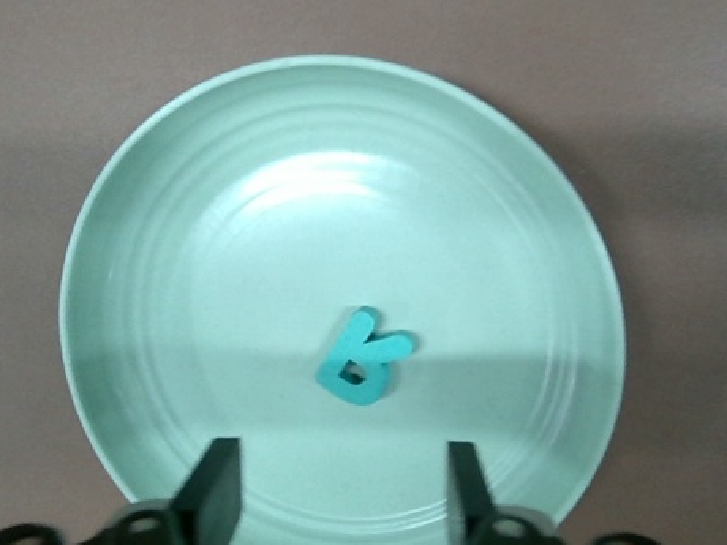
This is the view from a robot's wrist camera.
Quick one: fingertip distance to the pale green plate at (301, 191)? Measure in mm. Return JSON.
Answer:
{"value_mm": 107}
